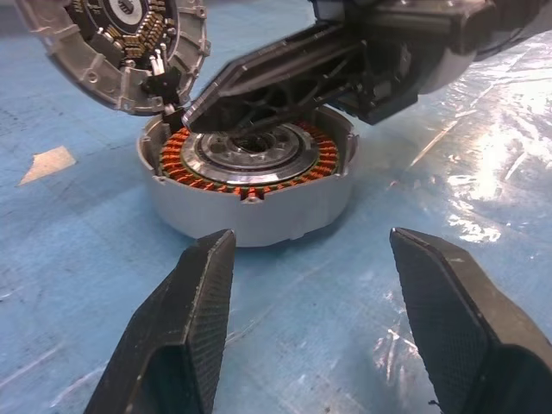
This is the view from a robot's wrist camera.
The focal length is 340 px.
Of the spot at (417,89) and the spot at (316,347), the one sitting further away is the spot at (417,89).
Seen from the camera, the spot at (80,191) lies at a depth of 16.7 cm.
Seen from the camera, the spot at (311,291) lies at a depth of 12.6 cm.
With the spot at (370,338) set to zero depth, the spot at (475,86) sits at 18.4 cm.
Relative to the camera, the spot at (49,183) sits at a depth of 17.2 cm.
